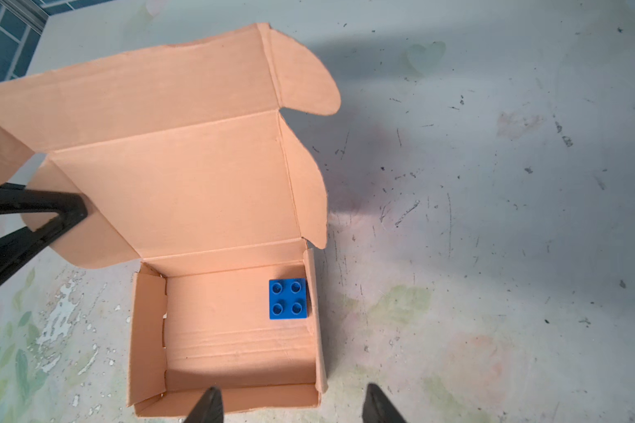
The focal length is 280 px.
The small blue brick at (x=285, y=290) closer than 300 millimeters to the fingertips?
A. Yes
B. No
A

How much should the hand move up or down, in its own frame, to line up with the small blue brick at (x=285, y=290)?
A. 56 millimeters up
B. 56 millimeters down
B

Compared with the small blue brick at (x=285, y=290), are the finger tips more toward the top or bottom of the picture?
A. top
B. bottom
B

